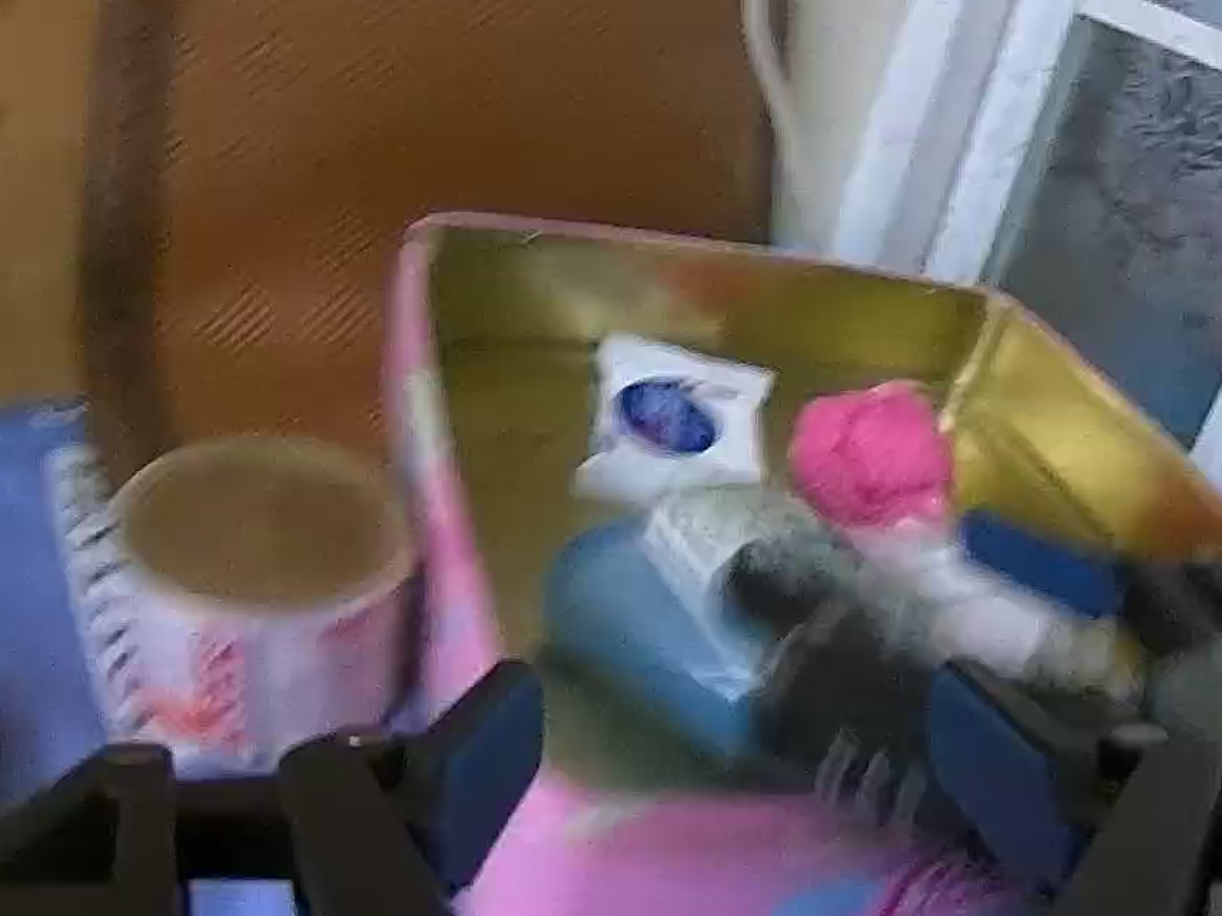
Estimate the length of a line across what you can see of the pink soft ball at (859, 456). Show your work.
Actual size ≈ 6.5 cm
Edge pixels: (788, 458), (951, 454)
Size in the image = √((951 - 788)² + (458 - 454)²) = 163 px
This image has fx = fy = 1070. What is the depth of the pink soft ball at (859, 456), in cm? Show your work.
Depth = focal length · actual size / size in the image = 1070 · 6.5 / 163 = 42.7 cm
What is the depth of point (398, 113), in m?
0.437
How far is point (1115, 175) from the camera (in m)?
0.589
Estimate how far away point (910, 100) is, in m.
0.634
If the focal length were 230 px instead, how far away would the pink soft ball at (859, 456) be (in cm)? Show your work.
Depth = focal length · actual size / size in the image = 230 · 6.5 / 163 = 9.2 cm
